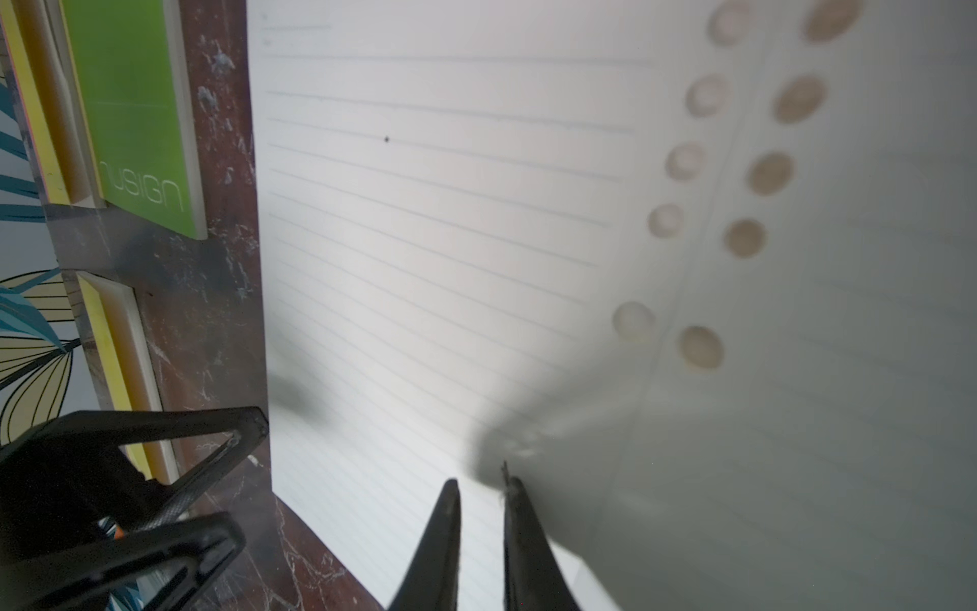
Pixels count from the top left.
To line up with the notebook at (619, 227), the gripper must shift right.
